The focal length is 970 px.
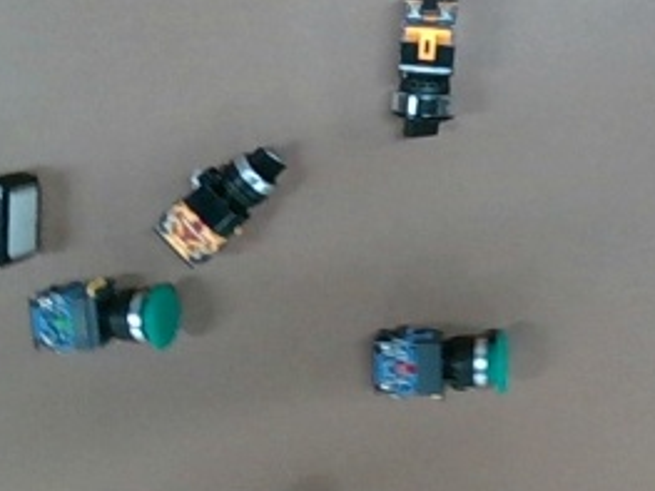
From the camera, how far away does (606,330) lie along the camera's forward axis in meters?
0.562

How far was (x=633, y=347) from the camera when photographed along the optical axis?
562 mm

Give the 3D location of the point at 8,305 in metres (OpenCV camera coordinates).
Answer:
(-0.189, 0.036, 0.615)

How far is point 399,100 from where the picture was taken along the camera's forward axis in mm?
521

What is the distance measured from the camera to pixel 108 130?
1.893 ft

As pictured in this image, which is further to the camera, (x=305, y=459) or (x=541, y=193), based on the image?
(x=305, y=459)

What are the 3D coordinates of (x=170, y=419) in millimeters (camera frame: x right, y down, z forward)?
(-95, 108, 619)

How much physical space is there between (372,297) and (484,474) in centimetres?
13.4

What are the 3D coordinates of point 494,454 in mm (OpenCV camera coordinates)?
(104, 131, 593)

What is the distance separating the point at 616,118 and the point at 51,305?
0.339 metres

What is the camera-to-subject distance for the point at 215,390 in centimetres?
60.9

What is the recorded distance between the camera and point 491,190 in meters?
0.551

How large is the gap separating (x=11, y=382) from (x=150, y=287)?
0.120 metres

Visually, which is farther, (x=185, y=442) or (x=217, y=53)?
(x=185, y=442)

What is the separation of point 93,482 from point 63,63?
10.29 inches

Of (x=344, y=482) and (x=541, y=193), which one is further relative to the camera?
(x=344, y=482)

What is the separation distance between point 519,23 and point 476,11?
24mm

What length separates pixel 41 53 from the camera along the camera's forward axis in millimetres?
571

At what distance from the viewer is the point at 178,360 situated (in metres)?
0.608

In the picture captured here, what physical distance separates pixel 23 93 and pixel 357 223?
20.3 centimetres

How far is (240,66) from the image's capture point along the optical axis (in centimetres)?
55.6
